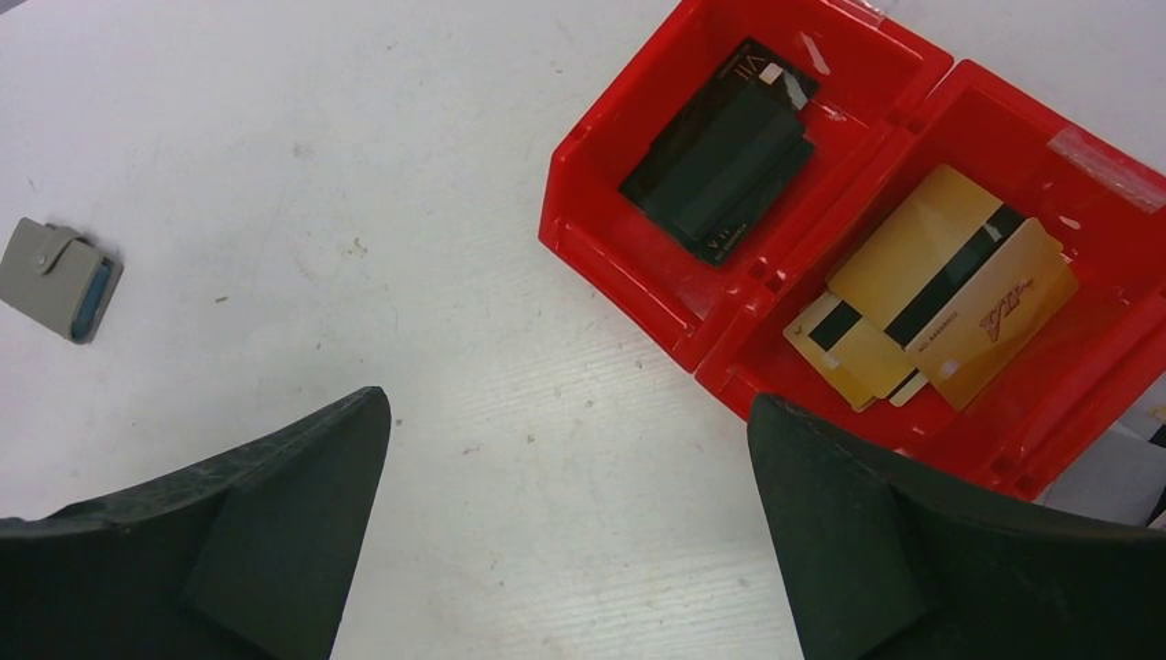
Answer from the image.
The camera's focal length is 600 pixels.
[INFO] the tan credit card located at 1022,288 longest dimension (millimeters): 89
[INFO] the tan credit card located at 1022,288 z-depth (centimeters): 28.4
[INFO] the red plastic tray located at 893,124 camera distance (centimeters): 25.4
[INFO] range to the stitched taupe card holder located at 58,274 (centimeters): 48.2
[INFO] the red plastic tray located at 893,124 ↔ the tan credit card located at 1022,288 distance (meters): 0.108
